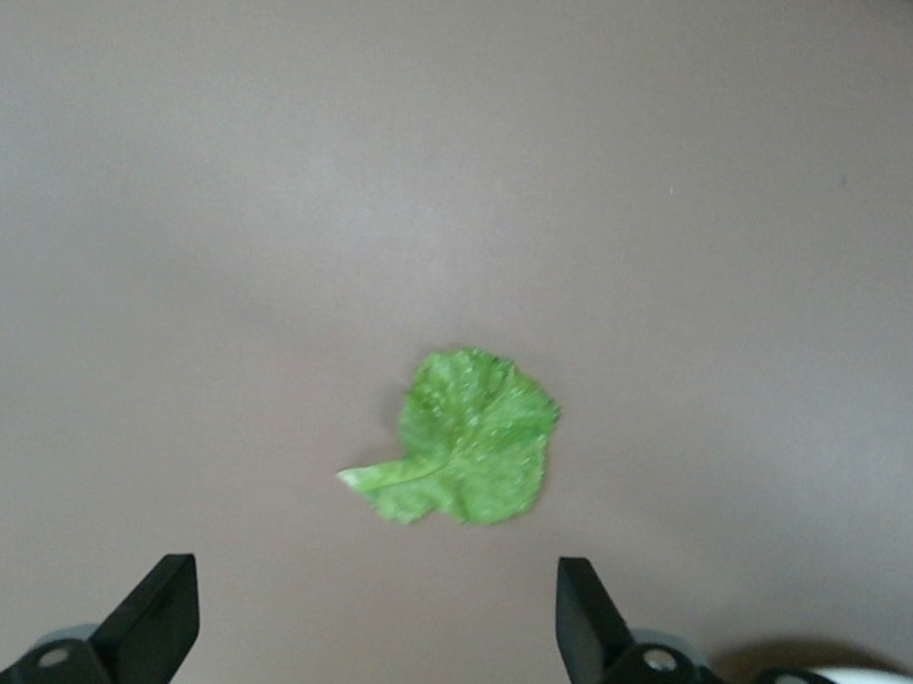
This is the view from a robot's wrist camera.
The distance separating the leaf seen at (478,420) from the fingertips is 0.287 meters.
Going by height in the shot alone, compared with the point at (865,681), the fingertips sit higher.
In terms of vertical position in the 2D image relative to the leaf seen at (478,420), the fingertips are further down.
